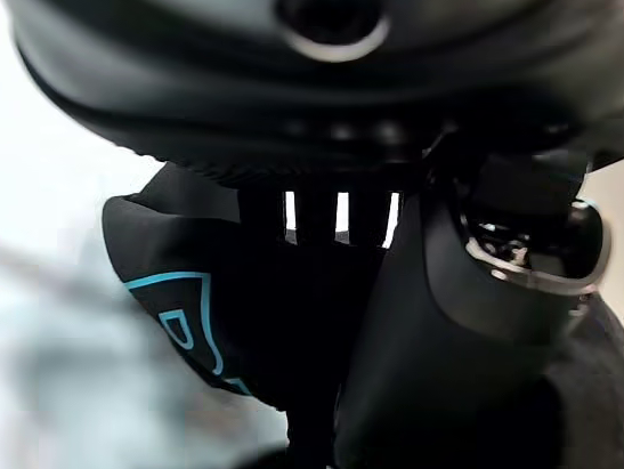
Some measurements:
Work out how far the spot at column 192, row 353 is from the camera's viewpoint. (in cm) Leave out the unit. 11.7
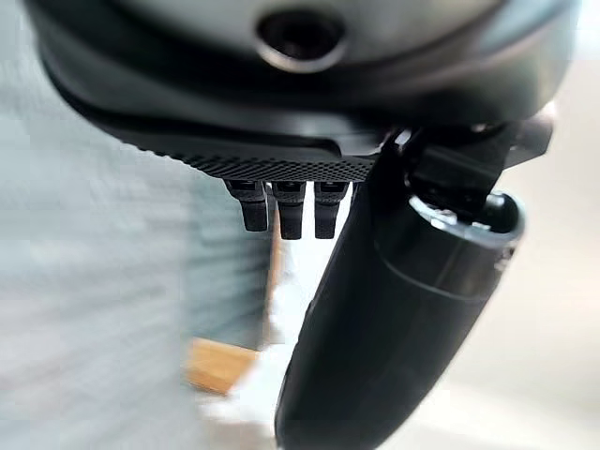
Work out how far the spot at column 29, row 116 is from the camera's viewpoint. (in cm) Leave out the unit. 53.5
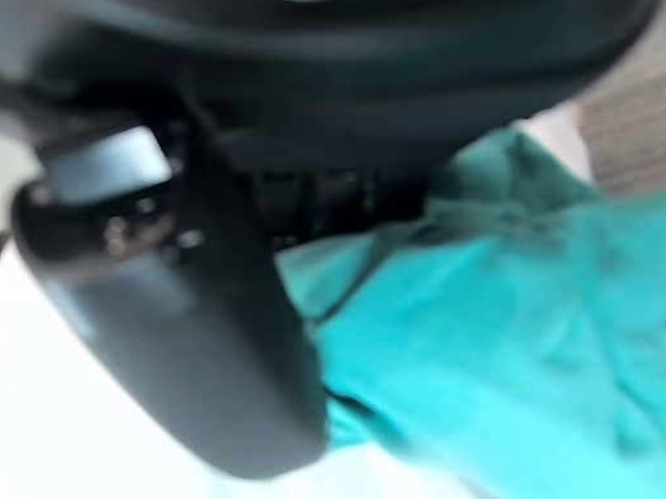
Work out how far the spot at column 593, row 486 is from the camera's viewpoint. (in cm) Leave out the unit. 10.0
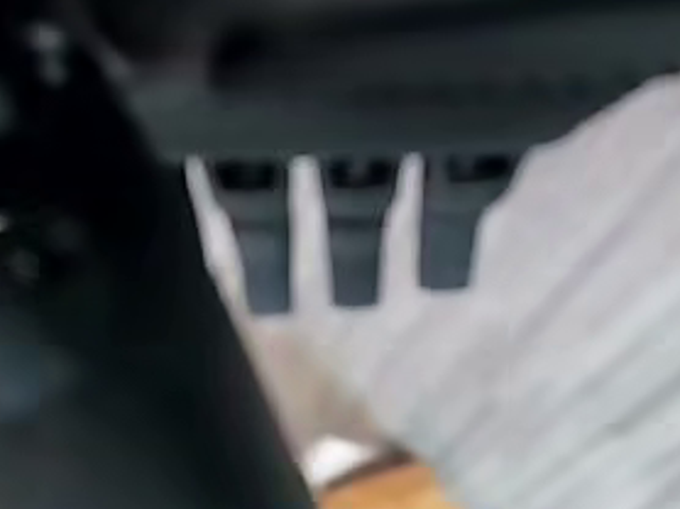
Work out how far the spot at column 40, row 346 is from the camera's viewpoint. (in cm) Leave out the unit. 4.1
